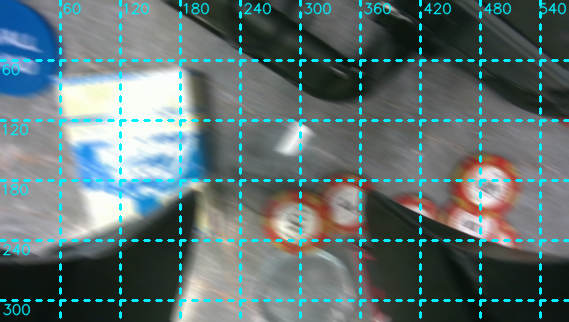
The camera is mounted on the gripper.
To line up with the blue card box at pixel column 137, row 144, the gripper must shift left.
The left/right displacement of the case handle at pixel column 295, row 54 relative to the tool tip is 0.3 in right.
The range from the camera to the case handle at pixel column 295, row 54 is 5.5 in.
